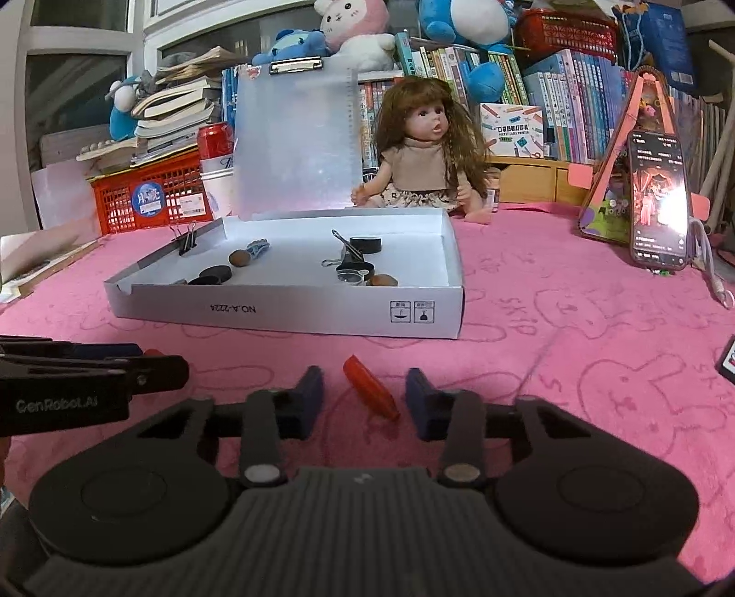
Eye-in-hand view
Query: How far does the doll at (424, 152) lie from the point of view of this shot?
(a) 104 cm
(b) 49 cm
(c) 71 cm
(d) 153 cm
Result: b
Query: Depth reading at point (540, 24)?
(a) 73 cm
(b) 45 cm
(c) 27 cm
Result: b
Query: Tell me whether point (92, 374) is closer to the camera than point (334, 147).
(a) Yes
(b) No
Result: a
Query: Estimate the camera's range to point (582, 184).
(a) 21 cm
(b) 40 cm
Result: b
Query: Determine whether point (216, 26) or point (594, 132) is closer to the camera.
(a) point (594, 132)
(b) point (216, 26)
Result: a
Query: Is point (408, 203) less than 26 cm away from where the picture was taken?
(a) Yes
(b) No
Result: b
